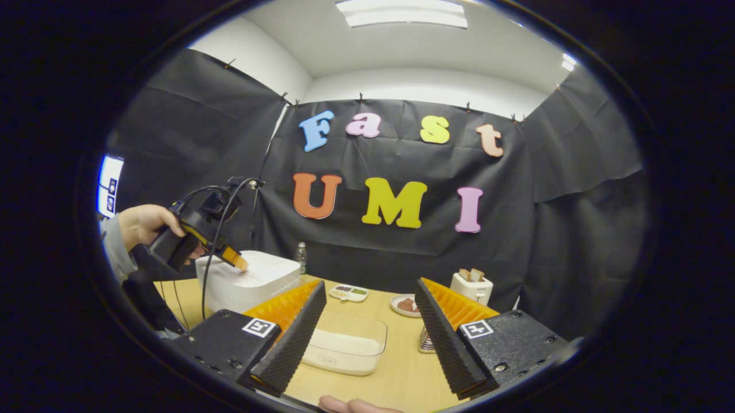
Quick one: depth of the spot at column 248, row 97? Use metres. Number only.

0.825

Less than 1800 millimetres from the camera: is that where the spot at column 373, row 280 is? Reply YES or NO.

YES

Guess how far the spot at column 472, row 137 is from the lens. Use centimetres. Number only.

101.7

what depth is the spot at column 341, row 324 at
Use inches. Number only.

17.2

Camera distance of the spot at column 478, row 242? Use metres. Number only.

0.975

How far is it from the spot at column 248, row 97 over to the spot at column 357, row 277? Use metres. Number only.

1.572

